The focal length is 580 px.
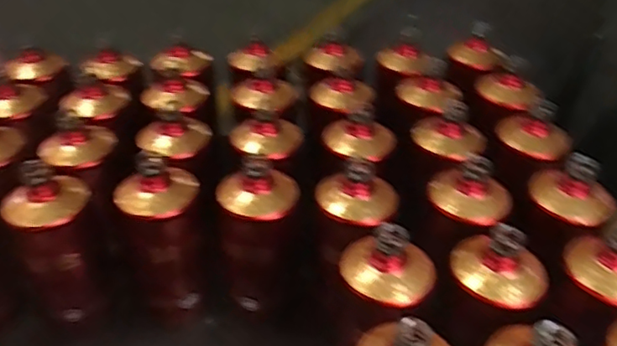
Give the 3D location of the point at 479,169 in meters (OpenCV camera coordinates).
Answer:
(0.165, -0.003, 0.564)

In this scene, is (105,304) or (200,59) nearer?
(105,304)

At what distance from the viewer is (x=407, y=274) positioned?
487mm

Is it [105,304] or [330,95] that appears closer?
[105,304]

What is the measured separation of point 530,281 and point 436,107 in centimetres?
30.3

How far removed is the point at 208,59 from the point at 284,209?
322mm

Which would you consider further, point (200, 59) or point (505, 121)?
point (200, 59)

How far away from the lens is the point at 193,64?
0.768 meters

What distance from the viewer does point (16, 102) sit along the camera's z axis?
69.8 centimetres

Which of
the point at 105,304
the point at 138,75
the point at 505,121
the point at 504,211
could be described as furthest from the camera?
the point at 138,75

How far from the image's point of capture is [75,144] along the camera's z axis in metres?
0.627

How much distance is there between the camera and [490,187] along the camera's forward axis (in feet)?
1.869

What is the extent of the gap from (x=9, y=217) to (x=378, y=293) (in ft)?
1.136

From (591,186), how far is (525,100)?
20.0 centimetres

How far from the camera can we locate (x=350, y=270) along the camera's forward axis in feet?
1.649

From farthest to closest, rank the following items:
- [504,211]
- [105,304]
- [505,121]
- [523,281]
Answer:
[505,121], [105,304], [504,211], [523,281]

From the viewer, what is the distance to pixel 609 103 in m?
1.228

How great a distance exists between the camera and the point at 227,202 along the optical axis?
569 mm

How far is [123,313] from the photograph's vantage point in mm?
631

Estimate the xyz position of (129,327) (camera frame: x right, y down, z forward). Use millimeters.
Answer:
(-195, 169, 635)

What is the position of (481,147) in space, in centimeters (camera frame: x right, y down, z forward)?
(18.9, -2.8, 63.9)

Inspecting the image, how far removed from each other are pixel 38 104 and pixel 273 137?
0.301m

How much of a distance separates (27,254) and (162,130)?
0.195 m
